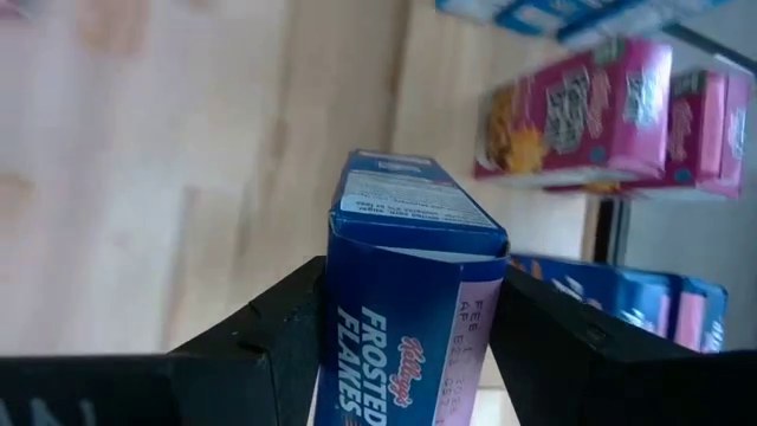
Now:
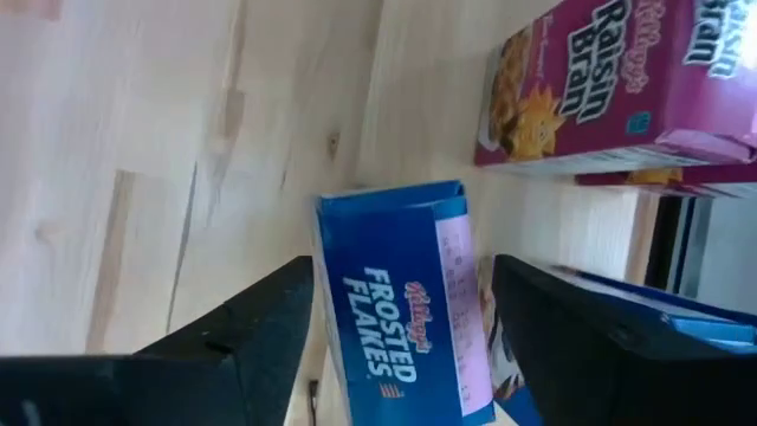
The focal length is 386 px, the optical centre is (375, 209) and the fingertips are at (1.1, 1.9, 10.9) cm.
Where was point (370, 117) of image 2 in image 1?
[398, 143]
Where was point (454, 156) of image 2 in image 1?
[457, 172]
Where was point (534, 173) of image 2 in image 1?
[516, 184]
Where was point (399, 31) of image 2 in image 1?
[417, 79]
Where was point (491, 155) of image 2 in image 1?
[489, 171]
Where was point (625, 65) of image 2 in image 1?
[587, 117]
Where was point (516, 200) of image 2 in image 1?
[504, 204]
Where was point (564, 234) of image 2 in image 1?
[536, 229]
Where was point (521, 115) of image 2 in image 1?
[513, 143]
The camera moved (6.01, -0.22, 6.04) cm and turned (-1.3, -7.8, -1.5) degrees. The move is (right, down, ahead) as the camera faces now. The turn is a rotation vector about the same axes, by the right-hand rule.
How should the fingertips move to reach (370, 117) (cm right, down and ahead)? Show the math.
Same point in image 1: (398, 143)
Lens distortion: small
Without the rotation = (398, 143) rotated by (1.3, 7.8, 1.5) degrees = (454, 134)
Shift in x = 454 - 370 = 84 px
Pixels from centre = 454 - 375 = 79 px
Depth = (focal length * move right - pixels from centre * move ahead) / shift = (386 * 6.01 - 79 * 6.04) / 84 = (2319.86 - 477.16) / 84 = 1842.7 / 84 = 21.9 cm
Right of the camera = (x - centre x) * depth / focal length = (370 - 375) * 21.9 / 386 = -0.3 cm
Down from the camera = (y - centre y) * depth / focal length = (117 - 209) * 21.9 / 386 = -5.2 cm
From the fingertips = (right, down, depth) - fingertips = (-0.3, -5.2, 21.9) - (1.1, 1.9, 10.9) = (-1.4, -7.1, 11.0) cm
Between the fingers? no
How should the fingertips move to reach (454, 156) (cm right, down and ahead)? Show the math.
Same point in image 1: (457, 172)
Lens distortion: small
Without the rotation = (457, 172) rotated by (1.3, 7.8, 1.5) degrees = (515, 164)
Shift in x = 515 - 454 = 61 px
Pixels from centre = 515 - 375 = 140 px
Depth = (focal length * move right - pixels from centre * move ahead) / shift = (386 * 6.01 - 140 * 6.04) / 61 = (2319.86 - 845.6) / 61 = 1474.26 / 61 = 24.2 cm
Right of the camera = (x - centre x) * depth / focal length = (454 - 375) * 24.2 / 386 = 5.0 cm
Down from the camera = (y - centre y) * depth / focal length = (156 - 209) * 24.2 / 386 = -3.3 cm
From the fingertips = (right, down, depth) - fingertips = (5.0, -3.3, 24.2) - (1.1, 1.9, 10.9) = (3.9, -5.2, 13.3) cm
Between the fingers? no
